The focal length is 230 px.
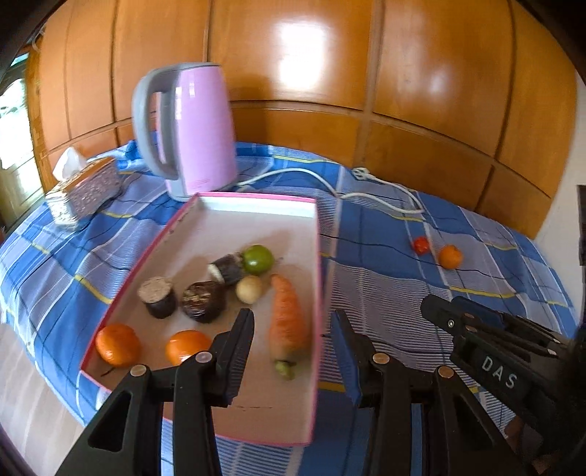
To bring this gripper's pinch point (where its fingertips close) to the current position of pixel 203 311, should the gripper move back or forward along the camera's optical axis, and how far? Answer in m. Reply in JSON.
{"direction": "forward", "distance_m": 0.048}

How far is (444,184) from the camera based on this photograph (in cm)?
46.6

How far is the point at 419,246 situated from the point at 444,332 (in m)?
0.14

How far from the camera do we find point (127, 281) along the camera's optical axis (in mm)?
183

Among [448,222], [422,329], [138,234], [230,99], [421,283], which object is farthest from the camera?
[230,99]

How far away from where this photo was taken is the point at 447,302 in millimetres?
125

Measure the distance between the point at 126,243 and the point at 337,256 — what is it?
0.30 meters

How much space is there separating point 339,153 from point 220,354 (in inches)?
20.18

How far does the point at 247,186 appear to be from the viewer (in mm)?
396

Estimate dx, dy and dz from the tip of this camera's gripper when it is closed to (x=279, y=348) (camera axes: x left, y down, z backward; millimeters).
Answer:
(7, 31, -18)

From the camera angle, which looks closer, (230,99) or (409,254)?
(409,254)

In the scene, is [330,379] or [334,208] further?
[334,208]

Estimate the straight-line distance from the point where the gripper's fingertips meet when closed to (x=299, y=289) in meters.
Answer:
0.10

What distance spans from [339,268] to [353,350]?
18.5cm

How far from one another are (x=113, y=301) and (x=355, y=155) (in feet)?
1.74

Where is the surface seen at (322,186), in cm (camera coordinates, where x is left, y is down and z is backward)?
(-6.3, -13.7, -43.4)

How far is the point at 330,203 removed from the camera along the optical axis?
1.150ft

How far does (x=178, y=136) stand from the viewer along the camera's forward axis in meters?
0.28

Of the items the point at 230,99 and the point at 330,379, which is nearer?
the point at 330,379

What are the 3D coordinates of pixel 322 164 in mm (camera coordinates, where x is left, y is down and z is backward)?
(-71, -203, -477)

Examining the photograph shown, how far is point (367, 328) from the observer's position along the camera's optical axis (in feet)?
0.66

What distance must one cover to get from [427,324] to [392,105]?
1.476ft

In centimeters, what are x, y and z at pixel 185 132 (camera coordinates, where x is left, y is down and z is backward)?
(16.1, -18.6, -27.9)

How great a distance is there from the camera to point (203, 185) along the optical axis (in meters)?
0.34

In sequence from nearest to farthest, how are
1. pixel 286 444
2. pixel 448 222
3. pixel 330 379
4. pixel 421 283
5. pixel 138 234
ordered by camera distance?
pixel 286 444 → pixel 330 379 → pixel 421 283 → pixel 138 234 → pixel 448 222

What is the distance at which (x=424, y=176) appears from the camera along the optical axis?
46.9 centimetres

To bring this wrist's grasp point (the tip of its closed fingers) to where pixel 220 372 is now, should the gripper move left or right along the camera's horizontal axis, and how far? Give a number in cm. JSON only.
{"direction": "left", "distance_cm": 2.5}
